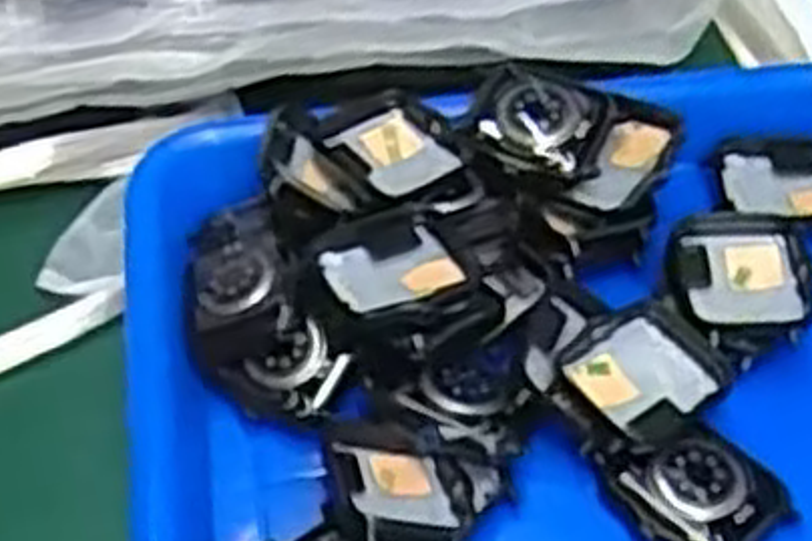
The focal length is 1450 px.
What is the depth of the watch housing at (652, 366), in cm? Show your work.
Edges: (586, 329), (691, 424)
Physical span ≈ 3.9 cm
Apparent span = sqrt((691 - 586)^2 + (424 - 329)^2) = 142 px
Depth = focal length * physical span / apparent span = 1450 * 3.9 / 142 = 39.8 cm
